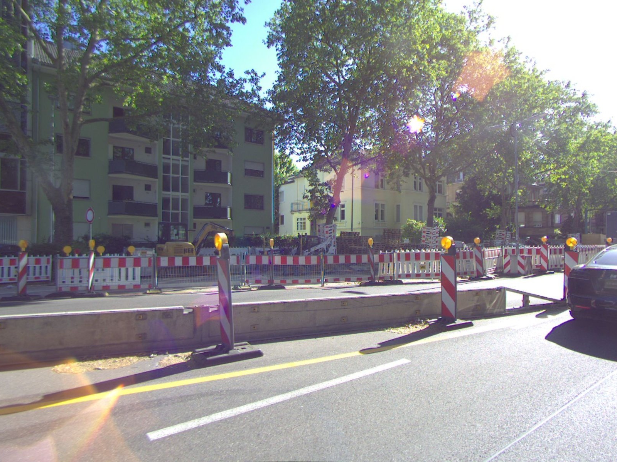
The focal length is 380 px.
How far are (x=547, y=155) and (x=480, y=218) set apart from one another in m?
9.43

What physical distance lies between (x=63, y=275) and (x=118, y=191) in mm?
18799

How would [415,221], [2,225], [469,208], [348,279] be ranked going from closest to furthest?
[348,279], [2,225], [415,221], [469,208]

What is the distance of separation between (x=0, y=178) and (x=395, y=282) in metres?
29.7

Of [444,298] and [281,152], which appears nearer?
[444,298]

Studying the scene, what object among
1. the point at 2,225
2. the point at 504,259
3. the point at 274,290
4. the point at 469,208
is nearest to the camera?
the point at 274,290

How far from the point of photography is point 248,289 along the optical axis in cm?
1078

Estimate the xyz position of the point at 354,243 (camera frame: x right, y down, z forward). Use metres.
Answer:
(3.25, 0.87, 26.76)

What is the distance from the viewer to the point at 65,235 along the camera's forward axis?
1759cm

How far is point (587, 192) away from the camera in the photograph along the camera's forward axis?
5123cm

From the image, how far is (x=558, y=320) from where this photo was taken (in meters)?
6.82

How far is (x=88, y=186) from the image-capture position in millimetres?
25310

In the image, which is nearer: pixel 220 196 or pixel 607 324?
pixel 607 324

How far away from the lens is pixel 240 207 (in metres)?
32.5

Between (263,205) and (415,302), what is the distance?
28.2 m

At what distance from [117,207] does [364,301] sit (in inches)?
961

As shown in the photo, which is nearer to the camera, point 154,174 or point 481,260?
point 481,260

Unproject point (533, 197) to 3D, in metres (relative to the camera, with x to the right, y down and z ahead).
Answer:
(35.90, -5.21, 61.99)

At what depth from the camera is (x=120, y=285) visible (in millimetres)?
10616

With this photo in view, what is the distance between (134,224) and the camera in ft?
92.4

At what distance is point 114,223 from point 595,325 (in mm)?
28319

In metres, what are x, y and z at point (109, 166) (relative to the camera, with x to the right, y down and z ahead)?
(-13.86, -4.33, 26.05)

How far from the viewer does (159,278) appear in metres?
15.6
